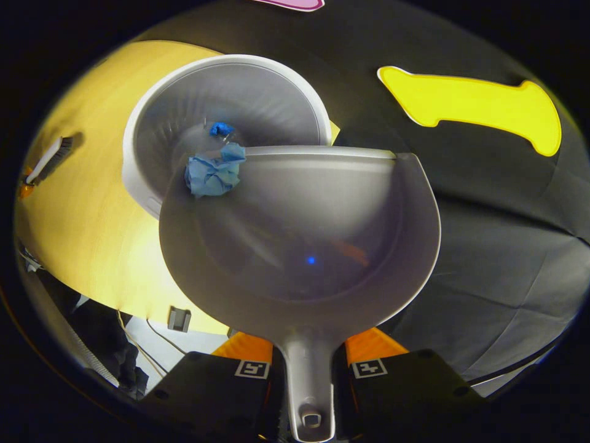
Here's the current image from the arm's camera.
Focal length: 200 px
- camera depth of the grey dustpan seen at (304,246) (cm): 15.2
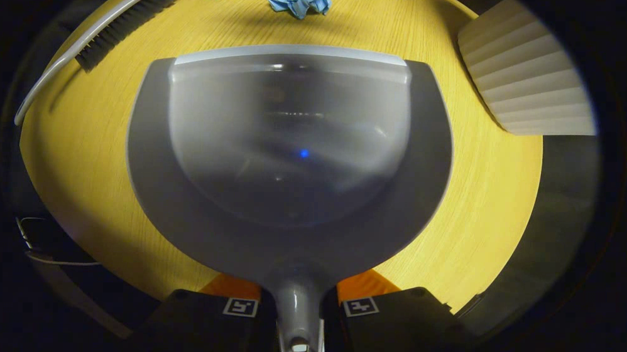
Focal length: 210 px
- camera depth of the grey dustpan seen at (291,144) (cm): 13.5
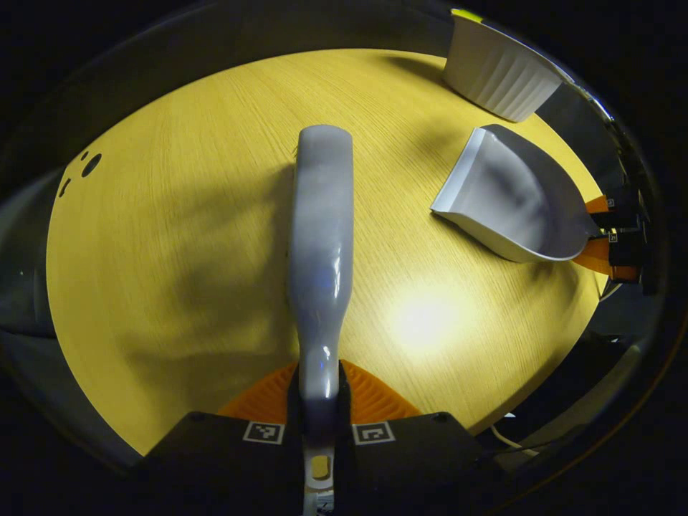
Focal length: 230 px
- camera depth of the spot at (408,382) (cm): 15.0
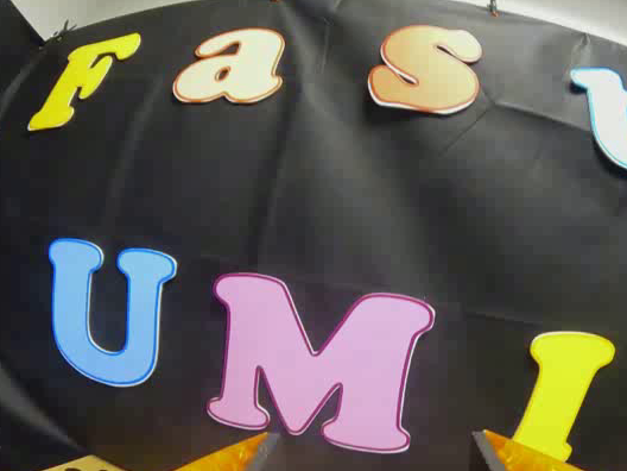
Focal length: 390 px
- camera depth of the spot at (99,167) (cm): 58.6
